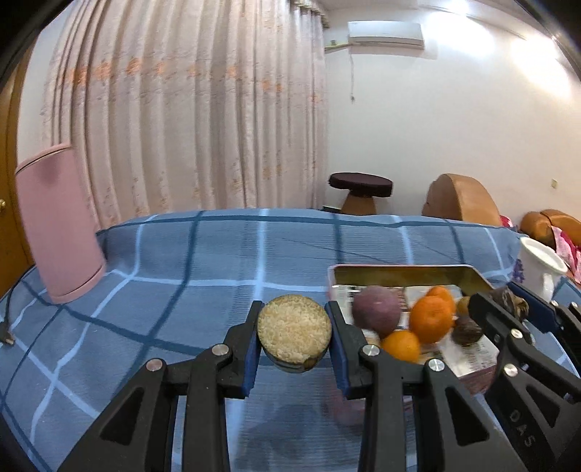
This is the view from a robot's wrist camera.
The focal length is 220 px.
What's the range from the camera to the purple fruit at (376,312)? (in cm)
Answer:
17.1 centimeters
Report the point-to-point distance between the blue tablecloth at (218,254) and the purple fruit at (376,312). (in cm)
Answer:
21.7 centimeters
distance from camera to the blue tablecloth at (218,254)? (in cm)
Answer:
29.7 centimeters
Guess how far the surface at (260,428) is from the lens. (in cm)
Answer:
12.0 centimeters
The surface at (468,219) — depth? (in cm)
Answer:
87.5 centimeters
Guess how far the surface at (261,258) is from the lens. (in cm)
Answer:
29.6 centimeters
what depth is the surface at (432,343) at
(in cm)
Answer:
17.8 centimeters
How much is the distance from the surface at (432,343) to the surface at (209,181)? (in cm)
Answer:
129.0 centimeters
